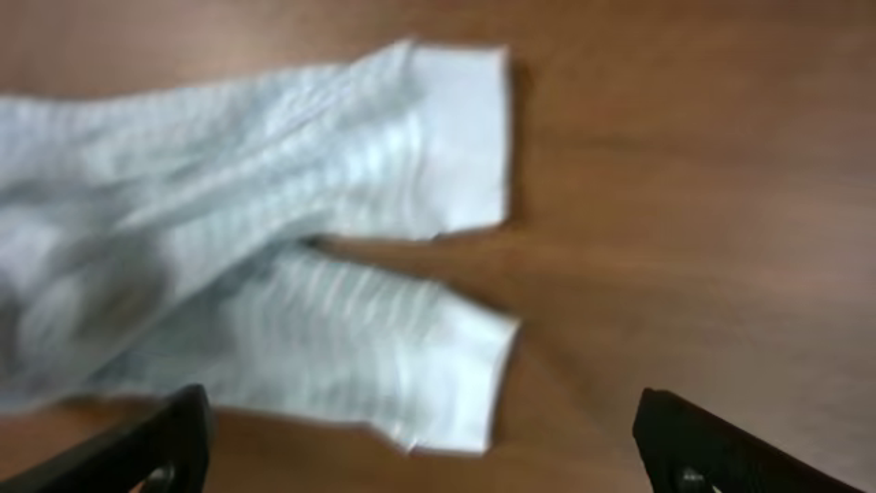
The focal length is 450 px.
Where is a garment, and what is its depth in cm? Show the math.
Position in the image: (174, 186)
Endpoints: (258, 77), (258, 410)
Apparent size = 410 - 77 = 333 px
Actual size: about 16.3 cm
Distance from the camera = focal length * actual size / apparent size = 450 * 16.3 / 333 = 22.0 cm
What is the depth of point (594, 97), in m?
0.167
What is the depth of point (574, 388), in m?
0.190
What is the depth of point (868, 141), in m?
0.151
